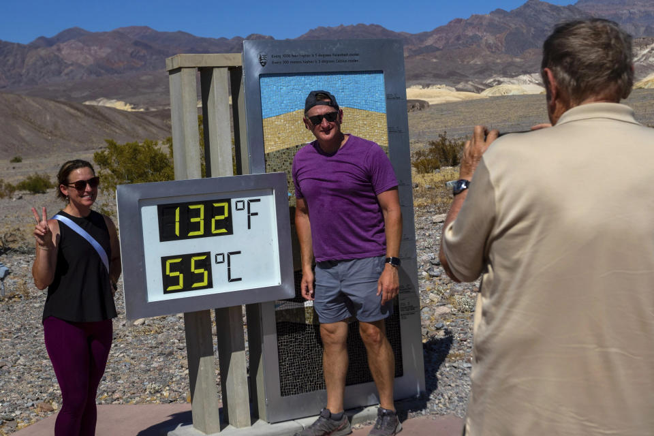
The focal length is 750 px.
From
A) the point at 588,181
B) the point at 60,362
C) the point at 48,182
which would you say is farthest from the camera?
the point at 48,182

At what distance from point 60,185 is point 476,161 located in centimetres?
239

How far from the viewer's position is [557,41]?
5.99ft

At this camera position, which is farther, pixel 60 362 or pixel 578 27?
pixel 60 362

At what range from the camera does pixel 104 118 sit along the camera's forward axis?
76.1 metres

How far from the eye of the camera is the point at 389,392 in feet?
13.8

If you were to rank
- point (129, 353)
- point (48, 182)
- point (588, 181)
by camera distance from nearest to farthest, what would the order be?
point (588, 181) < point (129, 353) < point (48, 182)

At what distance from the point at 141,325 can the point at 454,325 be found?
10.0 ft

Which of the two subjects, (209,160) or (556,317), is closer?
(556,317)

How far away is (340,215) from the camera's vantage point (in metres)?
3.87

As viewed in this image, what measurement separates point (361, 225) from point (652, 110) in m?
27.6

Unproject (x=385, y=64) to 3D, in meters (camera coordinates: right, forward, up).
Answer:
(0.35, 4.54, 0.94)

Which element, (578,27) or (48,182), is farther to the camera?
(48,182)

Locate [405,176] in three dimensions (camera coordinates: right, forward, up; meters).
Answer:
(0.48, 4.62, 0.26)

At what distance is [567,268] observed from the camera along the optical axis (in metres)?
1.73

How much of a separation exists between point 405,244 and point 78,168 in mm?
2017

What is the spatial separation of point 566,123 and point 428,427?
2.96 meters

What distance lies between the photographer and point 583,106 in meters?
1.81

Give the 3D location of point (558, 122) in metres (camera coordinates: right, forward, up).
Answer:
(0.58, 1.86, 0.24)

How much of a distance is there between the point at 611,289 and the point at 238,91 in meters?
3.00

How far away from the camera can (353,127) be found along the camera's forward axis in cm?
443

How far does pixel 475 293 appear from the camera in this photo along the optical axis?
23.8ft

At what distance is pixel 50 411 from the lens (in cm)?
516
